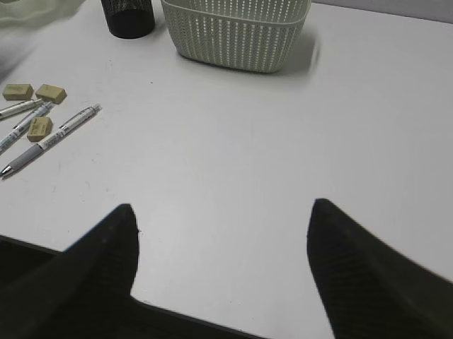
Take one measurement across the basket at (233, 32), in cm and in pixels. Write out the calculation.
Real size ~ 18.0 cm
Opposite edges: (170, 36), (295, 36)
Apparent size = 295 - 170 = 125 px
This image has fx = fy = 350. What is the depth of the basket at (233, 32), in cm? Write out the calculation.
Distance from the camera = focal length * real size / apparent size = 350 * 18.0 / 125 = 50.4 cm
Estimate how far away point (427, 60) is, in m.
0.532
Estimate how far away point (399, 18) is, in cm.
60.1
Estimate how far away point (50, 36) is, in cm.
56.5
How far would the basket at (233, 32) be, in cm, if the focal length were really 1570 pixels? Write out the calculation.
Distance from the camera = focal length * real size / apparent size = 1570 * 18.0 / 125 = 226.1 cm
